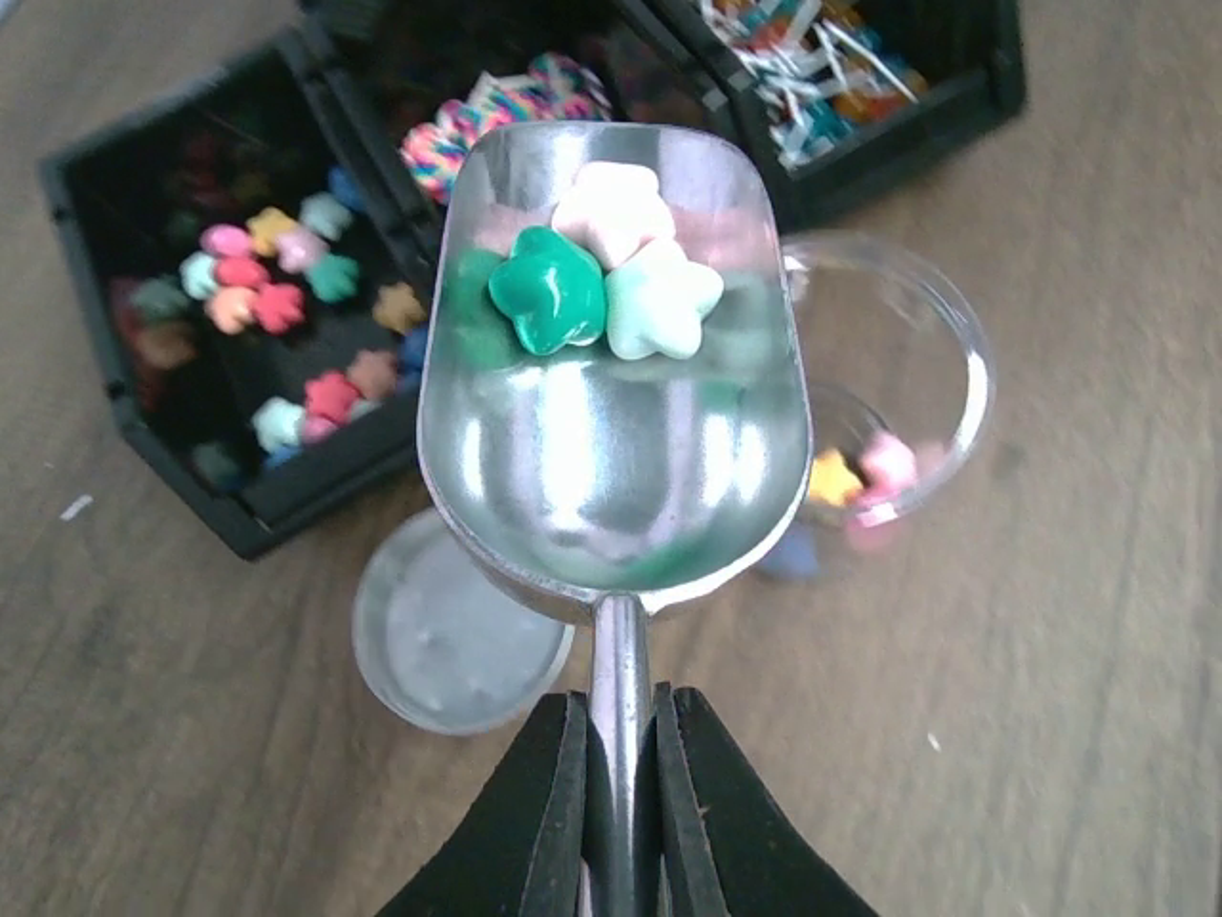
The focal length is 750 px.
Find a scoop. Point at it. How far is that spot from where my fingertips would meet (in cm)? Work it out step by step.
Where the fingertips would meet: at (623, 737), depth ~ 9.5 cm
Scoop: at (608, 486), depth ~ 11.6 cm
Ahead = object depth - fingertip depth = 11.6 - 9.5 = 2.1 cm
Right of the fingertips ~ -0.2 cm
Down from the fingertips ~ -3.1 cm
Distance = sqrt(ahead**2 + right**2 + down**2) = sqrt(2.1**2 + (-0.2)**2 + (-3.1)**2) = 3.7 cm
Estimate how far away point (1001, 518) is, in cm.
28.0
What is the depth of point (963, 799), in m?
0.252
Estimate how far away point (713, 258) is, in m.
0.141
